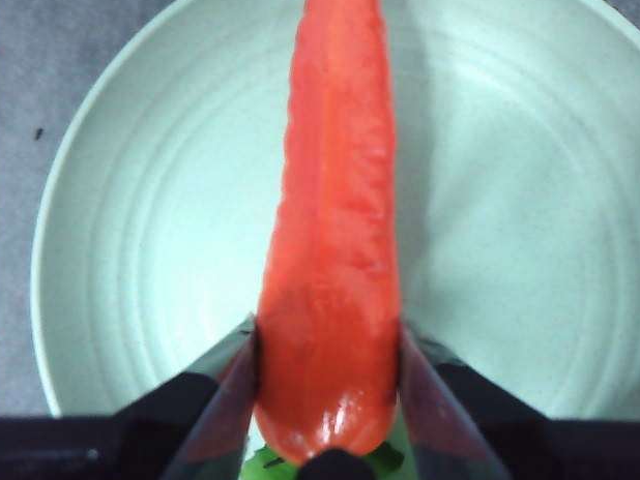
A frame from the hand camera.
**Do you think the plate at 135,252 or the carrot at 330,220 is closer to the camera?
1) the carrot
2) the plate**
1) the carrot

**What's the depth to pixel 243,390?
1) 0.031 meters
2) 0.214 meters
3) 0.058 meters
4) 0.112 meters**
4) 0.112 meters

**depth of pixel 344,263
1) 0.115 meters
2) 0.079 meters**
1) 0.115 meters

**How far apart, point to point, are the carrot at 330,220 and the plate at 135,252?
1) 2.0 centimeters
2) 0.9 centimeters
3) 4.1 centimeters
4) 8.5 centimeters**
4) 8.5 centimeters

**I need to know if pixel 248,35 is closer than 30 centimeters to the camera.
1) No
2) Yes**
2) Yes

